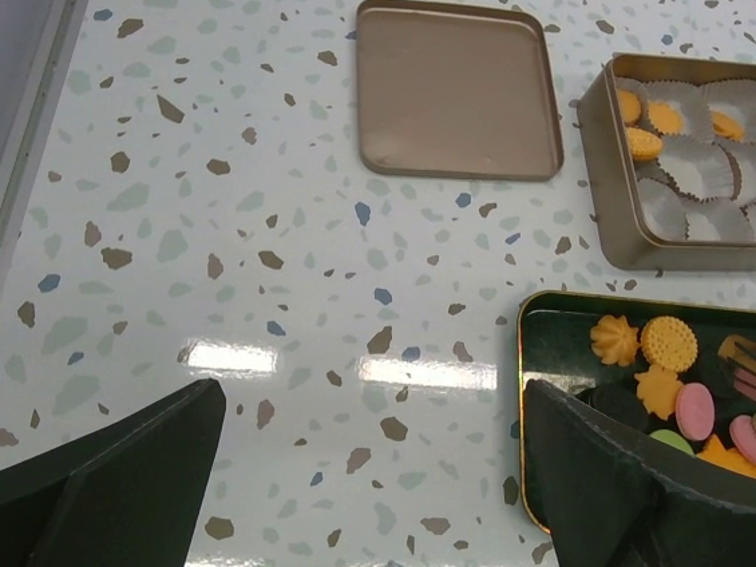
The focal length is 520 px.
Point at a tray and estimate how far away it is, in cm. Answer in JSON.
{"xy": [455, 95], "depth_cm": 48.1}
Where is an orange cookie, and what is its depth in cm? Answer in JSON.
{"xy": [657, 389], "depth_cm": 40.8}
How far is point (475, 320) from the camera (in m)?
0.420
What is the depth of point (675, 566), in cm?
7.0
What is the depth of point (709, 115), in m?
0.489
